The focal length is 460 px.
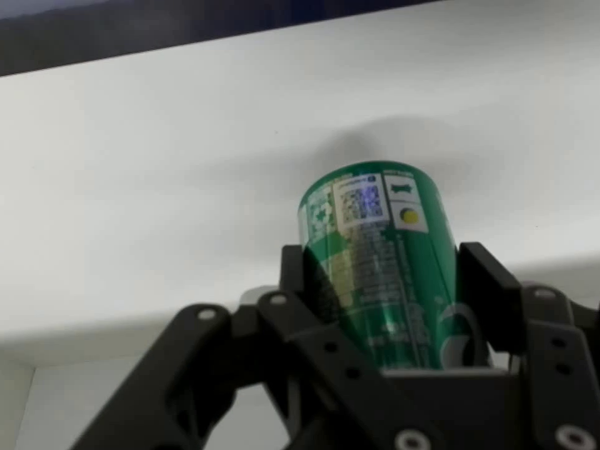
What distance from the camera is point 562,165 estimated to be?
256mm

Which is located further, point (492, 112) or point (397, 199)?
point (492, 112)

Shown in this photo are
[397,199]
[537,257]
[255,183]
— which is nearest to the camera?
[397,199]

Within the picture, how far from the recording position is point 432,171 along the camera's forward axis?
0.251 meters

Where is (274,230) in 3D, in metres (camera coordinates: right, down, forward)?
(-0.016, 0.004, 0.287)

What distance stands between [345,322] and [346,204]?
0.136ft

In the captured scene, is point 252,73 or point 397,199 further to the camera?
point 252,73

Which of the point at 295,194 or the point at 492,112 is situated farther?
the point at 295,194

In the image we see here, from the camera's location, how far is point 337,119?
0.218m

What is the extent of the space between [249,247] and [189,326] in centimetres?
19.2

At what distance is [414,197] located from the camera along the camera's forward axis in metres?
0.157

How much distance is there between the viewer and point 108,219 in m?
0.267

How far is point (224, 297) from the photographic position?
0.356 meters

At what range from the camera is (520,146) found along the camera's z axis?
24.1 centimetres

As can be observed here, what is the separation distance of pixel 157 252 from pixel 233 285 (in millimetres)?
67

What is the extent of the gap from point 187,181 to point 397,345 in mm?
158

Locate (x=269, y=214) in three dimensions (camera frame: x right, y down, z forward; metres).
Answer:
(-0.019, -0.007, 0.273)

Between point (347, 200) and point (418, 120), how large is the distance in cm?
8.7

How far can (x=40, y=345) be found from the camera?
414 millimetres

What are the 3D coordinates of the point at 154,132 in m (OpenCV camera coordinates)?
(-0.069, -0.044, 0.216)

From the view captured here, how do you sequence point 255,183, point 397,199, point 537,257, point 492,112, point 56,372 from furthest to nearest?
point 56,372
point 537,257
point 255,183
point 492,112
point 397,199

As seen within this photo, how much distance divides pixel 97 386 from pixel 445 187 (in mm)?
381

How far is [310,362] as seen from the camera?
0.090 m
